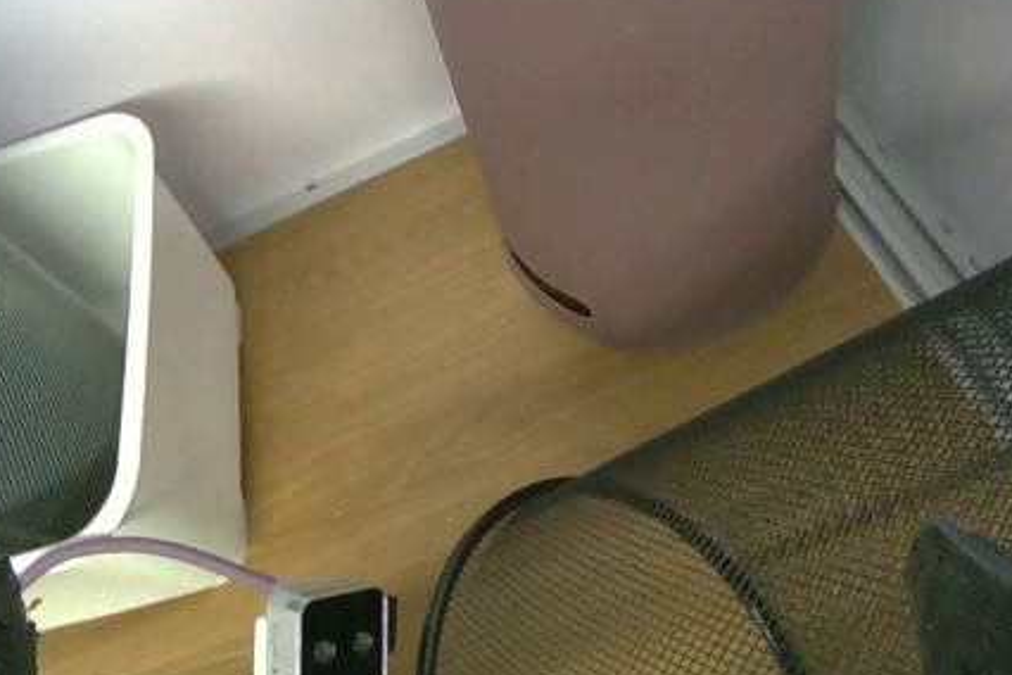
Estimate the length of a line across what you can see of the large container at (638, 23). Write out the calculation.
Real span: about 18.5 cm
Opposite edges: (433, 23), (835, 23)
Span in pixels = 835 - 433 = 402 px
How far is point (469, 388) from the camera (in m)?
0.596
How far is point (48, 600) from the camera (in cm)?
49.8
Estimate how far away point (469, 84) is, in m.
0.456
